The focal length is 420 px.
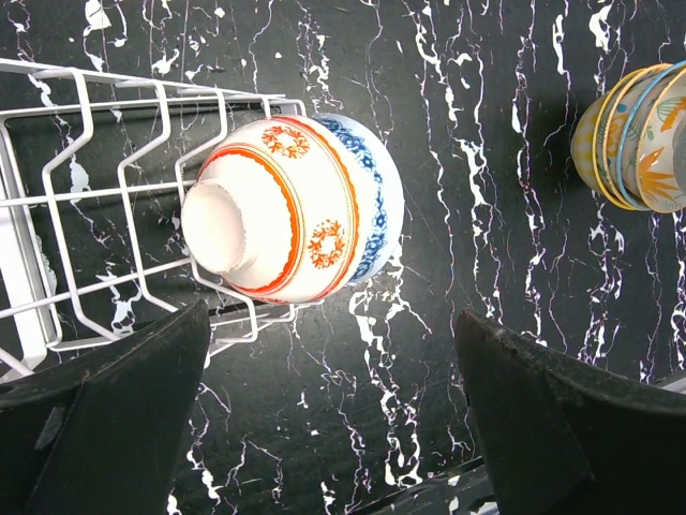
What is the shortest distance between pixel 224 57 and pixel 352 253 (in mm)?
185

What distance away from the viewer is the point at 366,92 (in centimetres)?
34.1

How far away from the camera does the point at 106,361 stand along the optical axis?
91 millimetres

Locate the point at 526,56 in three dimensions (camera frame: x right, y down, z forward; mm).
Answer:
(176, -188, 383)

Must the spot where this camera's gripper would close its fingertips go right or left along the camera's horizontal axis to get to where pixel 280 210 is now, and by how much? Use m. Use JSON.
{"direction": "left", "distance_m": 0.024}

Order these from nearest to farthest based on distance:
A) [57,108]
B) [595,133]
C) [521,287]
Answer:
1. [57,108]
2. [595,133]
3. [521,287]

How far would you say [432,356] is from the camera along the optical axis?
0.40 m

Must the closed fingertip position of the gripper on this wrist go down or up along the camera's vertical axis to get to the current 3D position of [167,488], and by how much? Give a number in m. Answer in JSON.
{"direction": "down", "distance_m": 0.043}

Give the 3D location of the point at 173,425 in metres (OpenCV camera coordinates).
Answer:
(-0.045, 0.046, 0.116)

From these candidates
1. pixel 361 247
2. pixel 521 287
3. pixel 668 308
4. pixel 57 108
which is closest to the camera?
pixel 361 247

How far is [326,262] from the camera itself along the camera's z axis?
217 millimetres

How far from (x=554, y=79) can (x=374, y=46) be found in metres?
0.19

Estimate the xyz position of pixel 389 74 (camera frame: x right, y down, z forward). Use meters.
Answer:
(0.045, -0.153, 0.345)

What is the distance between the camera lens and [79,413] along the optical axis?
73 millimetres

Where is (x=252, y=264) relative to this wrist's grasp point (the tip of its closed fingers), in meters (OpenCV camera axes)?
(-0.040, -0.017, 0.063)

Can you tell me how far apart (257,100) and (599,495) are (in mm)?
293

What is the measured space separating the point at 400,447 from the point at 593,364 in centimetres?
25.1

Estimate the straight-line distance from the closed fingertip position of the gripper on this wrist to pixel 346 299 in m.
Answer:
0.22

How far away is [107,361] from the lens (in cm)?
9.1

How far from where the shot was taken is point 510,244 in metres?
0.41

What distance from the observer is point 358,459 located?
39.7 centimetres

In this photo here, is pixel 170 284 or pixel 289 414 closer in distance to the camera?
pixel 170 284

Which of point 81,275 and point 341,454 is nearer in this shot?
point 81,275

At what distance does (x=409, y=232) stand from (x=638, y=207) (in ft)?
0.65

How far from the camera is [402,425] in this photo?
40.6 centimetres

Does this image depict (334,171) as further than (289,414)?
No

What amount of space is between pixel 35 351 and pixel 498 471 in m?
0.29
